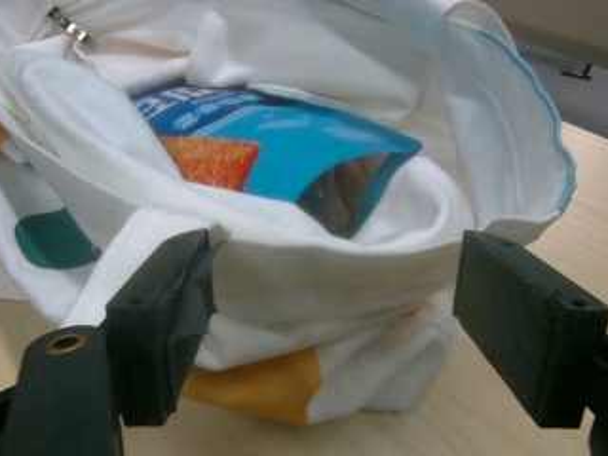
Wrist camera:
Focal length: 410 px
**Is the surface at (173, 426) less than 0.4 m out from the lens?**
Yes.

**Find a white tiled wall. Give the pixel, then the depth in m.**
I don't see any white tiled wall in this image.

